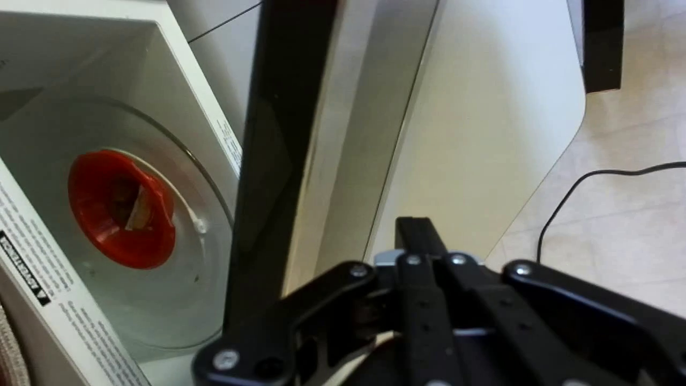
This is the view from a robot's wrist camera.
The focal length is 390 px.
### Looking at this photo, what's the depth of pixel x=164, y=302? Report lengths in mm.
Approx. 566mm

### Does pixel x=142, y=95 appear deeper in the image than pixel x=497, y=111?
Yes

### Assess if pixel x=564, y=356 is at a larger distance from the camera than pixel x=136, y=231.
No

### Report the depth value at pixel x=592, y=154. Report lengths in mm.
Approx. 1073mm

